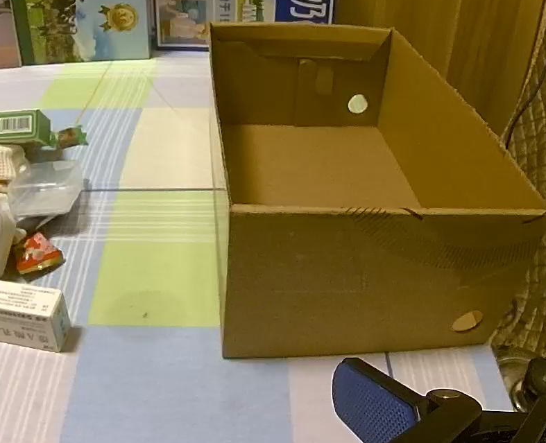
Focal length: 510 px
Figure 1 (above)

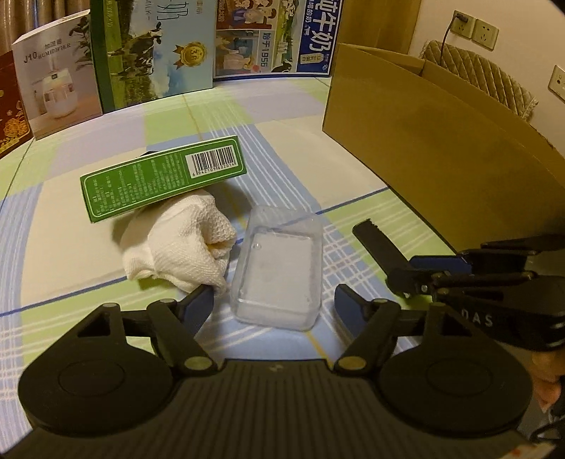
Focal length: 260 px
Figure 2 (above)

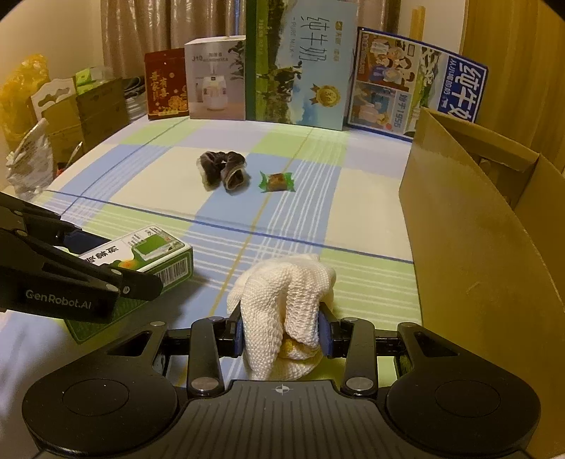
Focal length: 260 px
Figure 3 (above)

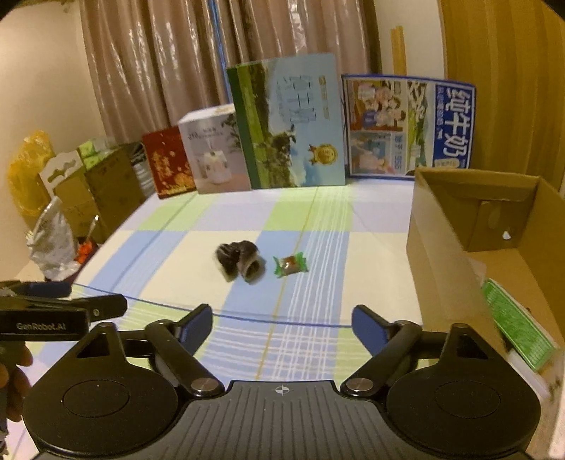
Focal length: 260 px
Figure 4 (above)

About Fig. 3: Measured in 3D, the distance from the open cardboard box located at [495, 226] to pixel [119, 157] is 51.9 cm.
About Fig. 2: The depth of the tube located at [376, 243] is 21.2 cm.
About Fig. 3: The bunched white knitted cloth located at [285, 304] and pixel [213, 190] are 23.9 cm apart.
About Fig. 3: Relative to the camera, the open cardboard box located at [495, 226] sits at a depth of 10.9 cm.
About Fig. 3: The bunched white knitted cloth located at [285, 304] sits 11.9 cm from the camera.
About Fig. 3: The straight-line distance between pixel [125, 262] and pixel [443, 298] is 22.9 cm.
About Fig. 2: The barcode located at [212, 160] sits 16.6 cm from the camera.
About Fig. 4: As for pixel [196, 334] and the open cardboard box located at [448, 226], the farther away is the open cardboard box located at [448, 226].
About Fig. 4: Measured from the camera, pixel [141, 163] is 127.9 cm away.
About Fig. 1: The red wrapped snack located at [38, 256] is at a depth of 39.2 cm.
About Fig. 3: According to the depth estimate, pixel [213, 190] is 32.0 cm from the camera.
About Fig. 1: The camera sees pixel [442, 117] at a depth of 45.6 cm.
